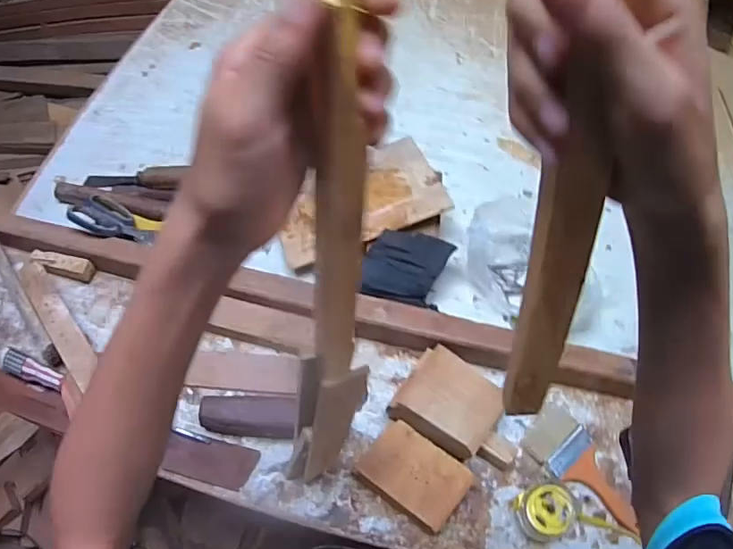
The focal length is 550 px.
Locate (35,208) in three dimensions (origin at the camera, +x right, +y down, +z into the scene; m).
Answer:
(-0.516, -0.110, 0.749)

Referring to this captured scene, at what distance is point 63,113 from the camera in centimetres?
177.6

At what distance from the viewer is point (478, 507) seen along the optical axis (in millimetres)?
566

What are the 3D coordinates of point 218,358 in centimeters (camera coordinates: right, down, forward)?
(-17.8, 10.2, 64.5)

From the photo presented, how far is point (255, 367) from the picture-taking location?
654 mm

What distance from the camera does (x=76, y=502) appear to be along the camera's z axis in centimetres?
24.1

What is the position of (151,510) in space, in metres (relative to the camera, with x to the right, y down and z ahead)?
(-0.510, 0.582, 1.180)

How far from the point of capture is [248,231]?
9.03 inches

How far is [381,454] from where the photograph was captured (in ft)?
1.86

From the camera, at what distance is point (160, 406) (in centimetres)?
25.5

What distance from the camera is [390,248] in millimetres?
671

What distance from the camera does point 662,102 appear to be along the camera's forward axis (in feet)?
0.44
